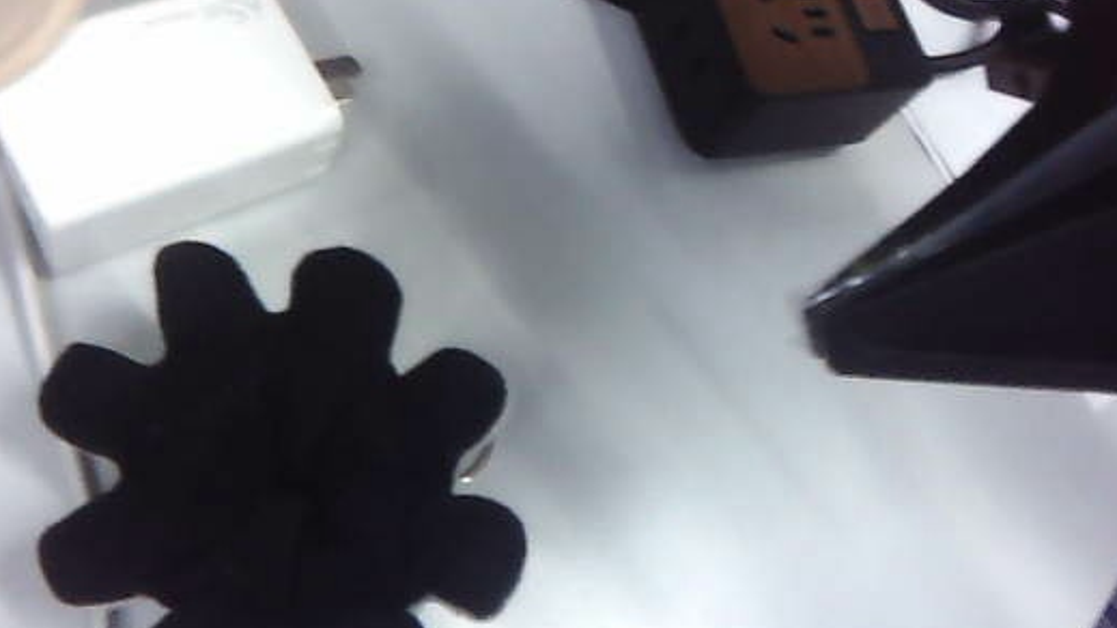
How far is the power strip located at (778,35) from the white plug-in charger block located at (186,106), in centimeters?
They're about 15.8 centimeters apart.

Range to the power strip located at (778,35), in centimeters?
The camera is 27.1 centimeters from the power strip located at (778,35).

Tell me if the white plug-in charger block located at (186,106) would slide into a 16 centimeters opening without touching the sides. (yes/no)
yes

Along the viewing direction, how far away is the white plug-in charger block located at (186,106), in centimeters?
Maybe 20.9 centimeters.

